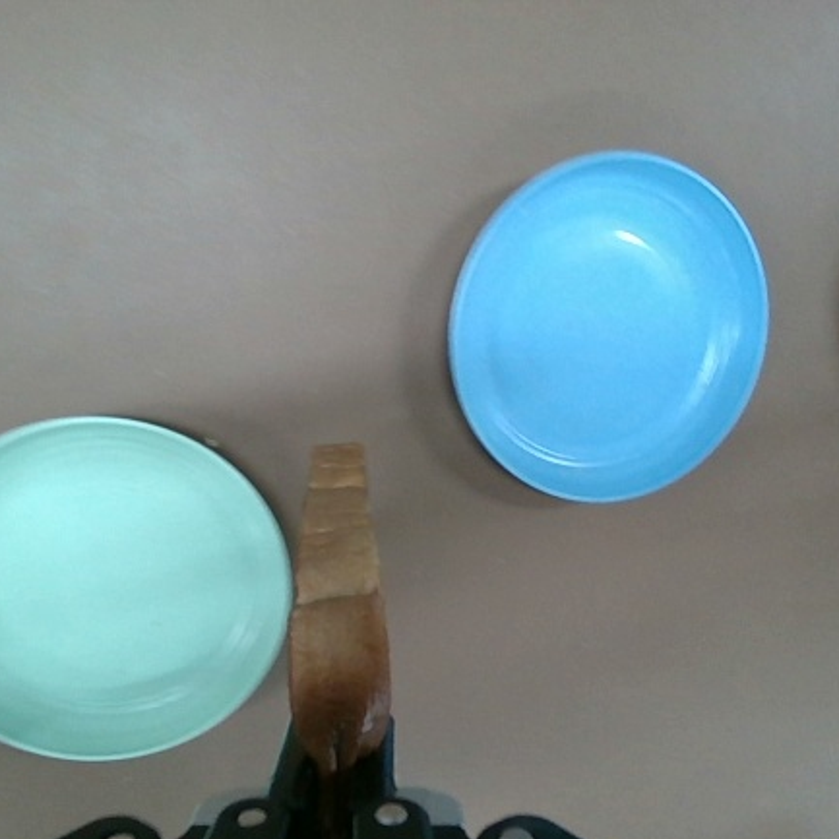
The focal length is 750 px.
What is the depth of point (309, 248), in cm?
40.8
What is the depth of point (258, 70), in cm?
38.1
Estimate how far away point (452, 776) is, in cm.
51.3
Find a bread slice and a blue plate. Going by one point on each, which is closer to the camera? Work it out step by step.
Bread slice: at (340, 599), depth ≈ 14.1 cm
Blue plate: at (611, 326), depth ≈ 44.9 cm
Compare the depths: 14.1 < 44.9
Closer to the camera: bread slice
